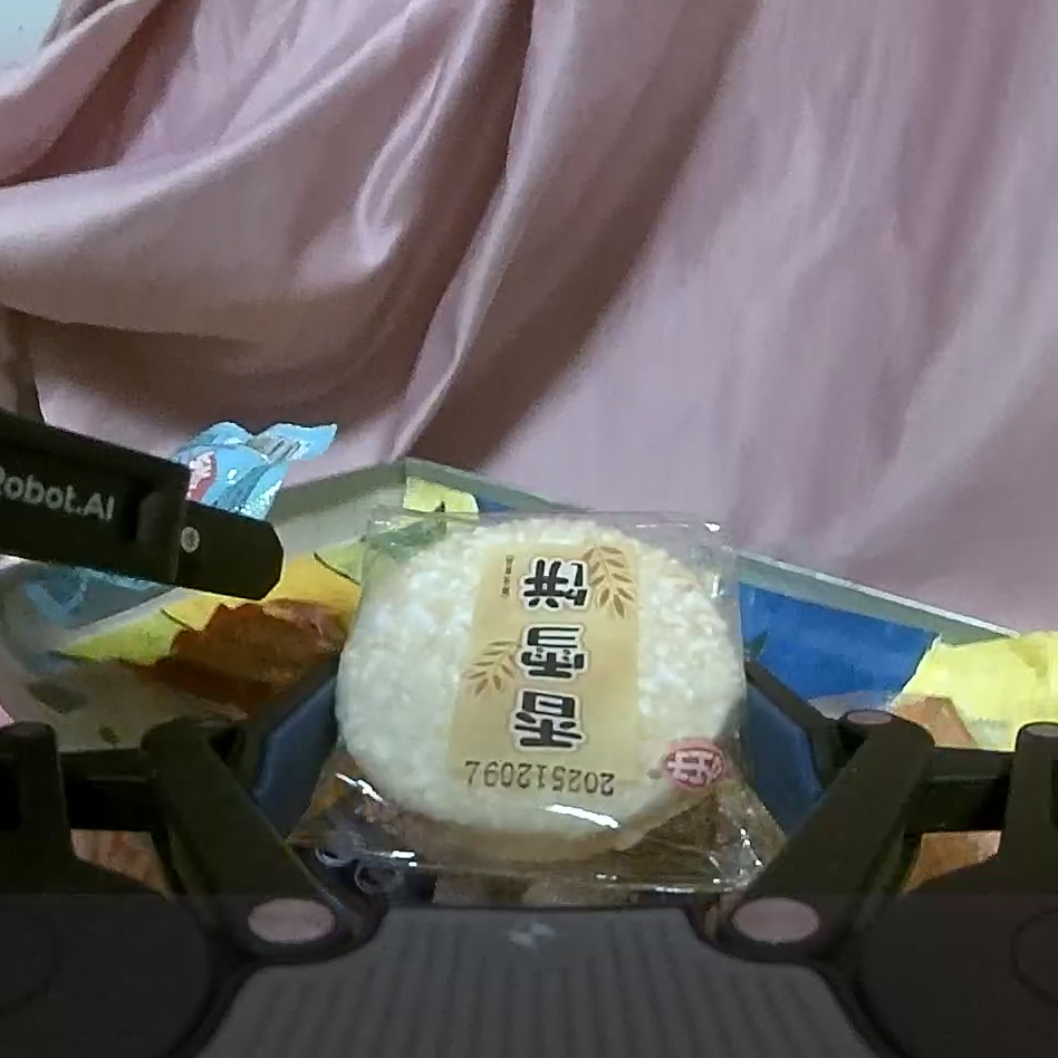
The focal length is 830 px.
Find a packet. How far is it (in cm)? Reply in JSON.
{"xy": [539, 675], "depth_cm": 12.4}
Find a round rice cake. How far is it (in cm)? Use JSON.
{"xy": [410, 645], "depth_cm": 13.1}
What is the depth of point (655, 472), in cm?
45.0
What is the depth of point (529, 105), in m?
0.344
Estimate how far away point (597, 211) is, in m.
0.423
